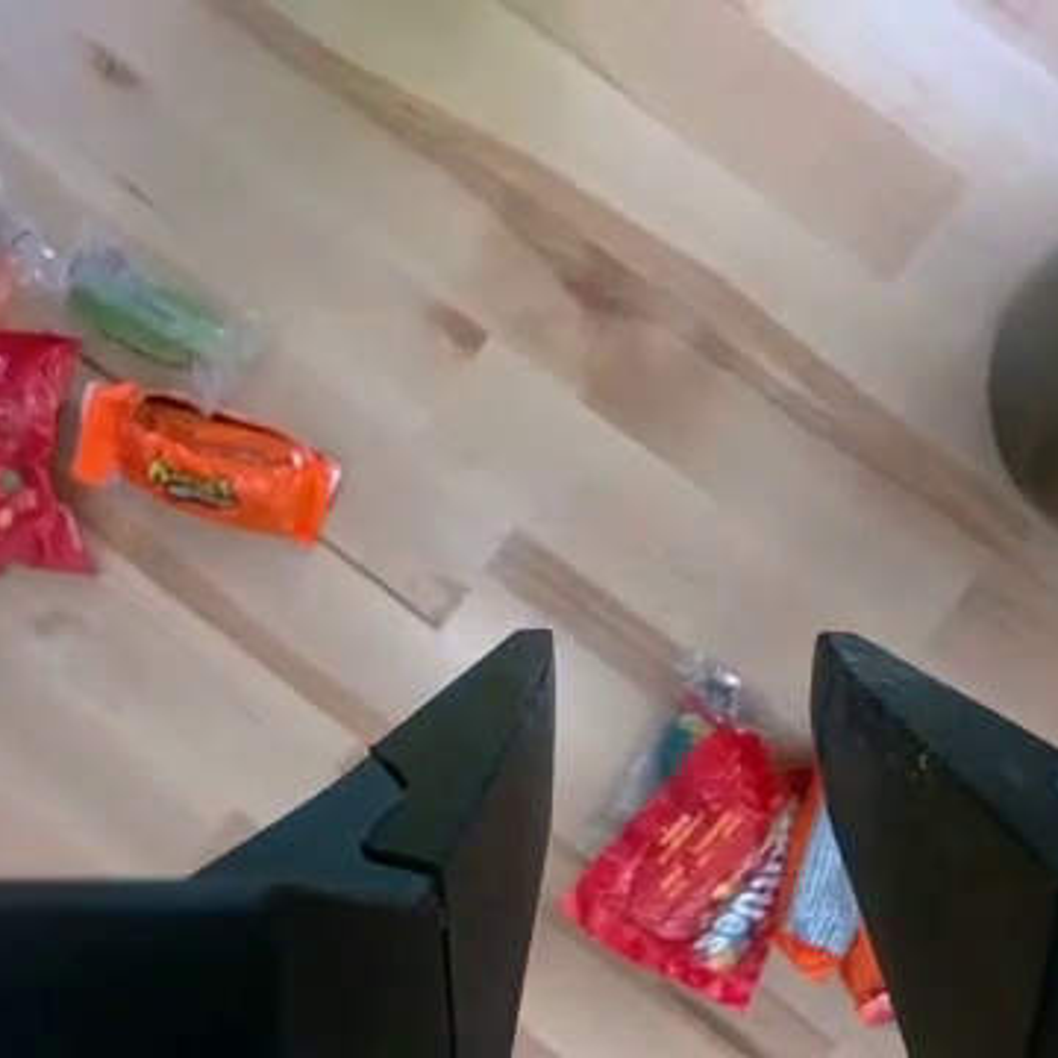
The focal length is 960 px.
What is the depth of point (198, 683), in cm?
31.3
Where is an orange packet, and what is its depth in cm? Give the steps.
Position in the image: (216, 465)
Edge pixels: (82, 426), (330, 499)
Apparent size = √((330 - 82)² + (499 - 426)²) = 259 px
Actual size ≈ 7.9 cm
Depth = focal length · actual size / apparent size = 960 · 7.9 / 259 = 29.3 cm
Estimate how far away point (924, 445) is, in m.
0.306
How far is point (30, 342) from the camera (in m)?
0.296
